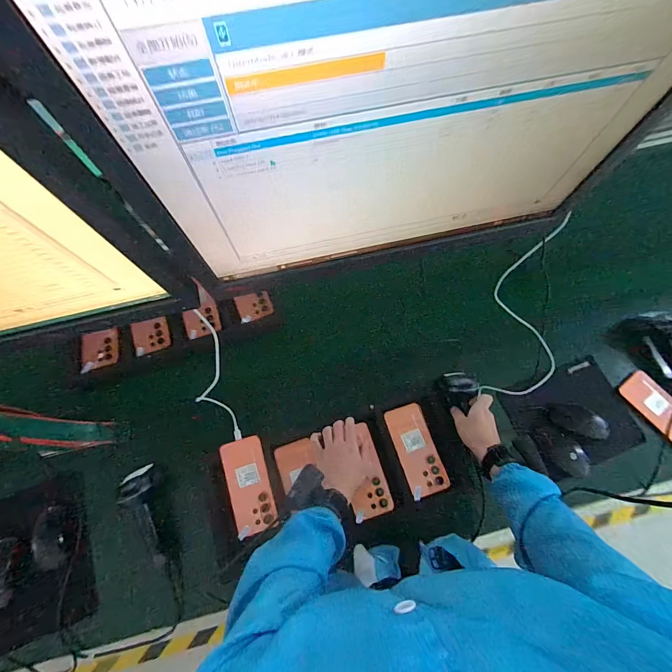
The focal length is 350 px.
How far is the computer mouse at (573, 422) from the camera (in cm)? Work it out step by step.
Opposite edges: (545, 409), (610, 432)
Real span across the line of sight ≈ 13.7 cm
Span in pixels = √((610 − 545)² + (432 − 409)²) = 69 px
Depth = focal length × real span ÷ span in pixels = 350 × 13.7 ÷ 69 = 69.5 cm
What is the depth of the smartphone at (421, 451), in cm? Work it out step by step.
Opposite edges: (399, 406), (433, 494)
Real span across the line of sight ≈ 18.6 cm
Span in pixels = √((433 − 399)² + (494 − 406)²) = 94 px
Depth = focal length × real span ÷ span in pixels = 350 × 18.6 ÷ 94 = 69.3 cm
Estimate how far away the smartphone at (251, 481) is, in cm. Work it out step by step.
Opposite edges: (237, 439), (259, 532)
Real span across the line of sight ≈ 17.9 cm
Span in pixels = √((259 − 237)² + (532 − 439)²) = 96 px
Depth = focal length × real span ÷ span in pixels = 350 × 17.9 ÷ 96 = 65.3 cm
